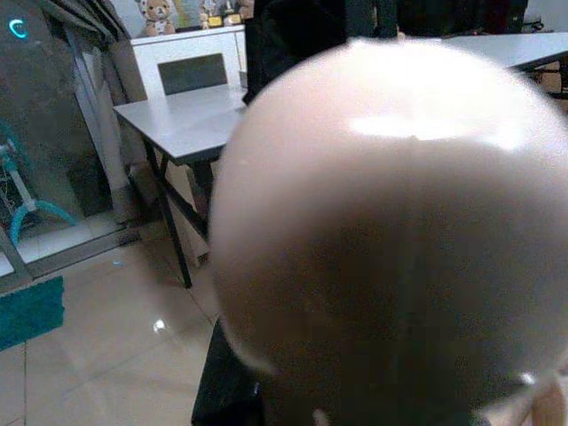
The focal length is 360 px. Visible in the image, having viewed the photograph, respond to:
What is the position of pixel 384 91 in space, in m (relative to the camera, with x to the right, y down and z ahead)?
(0.019, -0.023, 0.069)

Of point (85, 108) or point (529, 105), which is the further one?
point (85, 108)

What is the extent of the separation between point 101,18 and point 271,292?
1.561 meters

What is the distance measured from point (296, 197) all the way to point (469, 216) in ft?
0.104

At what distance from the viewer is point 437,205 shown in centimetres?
6.5

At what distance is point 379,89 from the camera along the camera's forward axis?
0.070 metres

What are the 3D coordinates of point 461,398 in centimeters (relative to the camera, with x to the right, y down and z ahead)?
(3.6, 3.8, 7.2)

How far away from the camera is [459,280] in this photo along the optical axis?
66 millimetres

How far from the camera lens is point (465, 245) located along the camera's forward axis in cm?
6.5

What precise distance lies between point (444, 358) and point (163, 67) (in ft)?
3.954

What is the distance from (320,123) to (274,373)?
0.201ft

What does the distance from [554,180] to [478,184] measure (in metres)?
0.018

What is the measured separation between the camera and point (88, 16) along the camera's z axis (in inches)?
49.41

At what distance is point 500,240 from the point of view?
6.5 centimetres

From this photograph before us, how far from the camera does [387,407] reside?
0.081 metres

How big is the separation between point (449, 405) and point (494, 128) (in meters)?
0.057

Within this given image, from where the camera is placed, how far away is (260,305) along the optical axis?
0.084 meters

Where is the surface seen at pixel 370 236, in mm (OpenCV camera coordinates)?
(16, 4, 68)

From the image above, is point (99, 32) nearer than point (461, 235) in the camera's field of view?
No

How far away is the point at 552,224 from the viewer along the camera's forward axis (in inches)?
2.58
